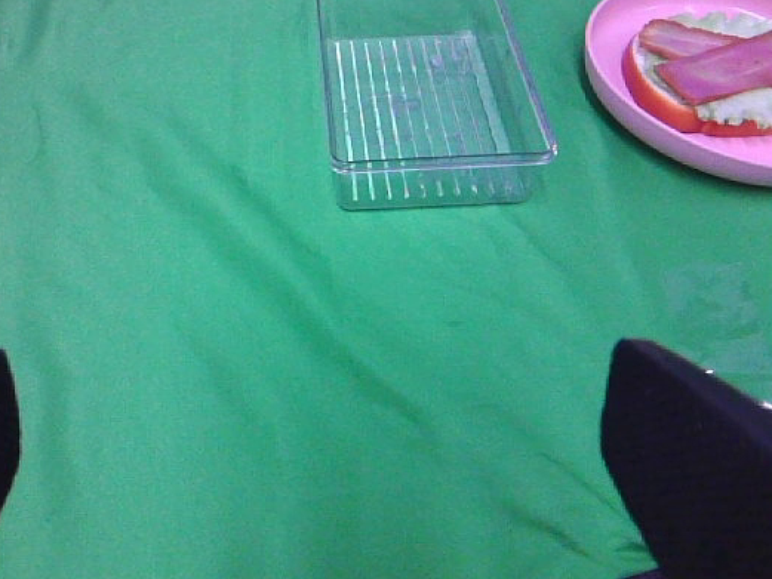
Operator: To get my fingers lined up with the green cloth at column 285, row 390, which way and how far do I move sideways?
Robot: Left: 0.4 inches.
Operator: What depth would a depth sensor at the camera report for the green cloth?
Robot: About 15.1 inches.
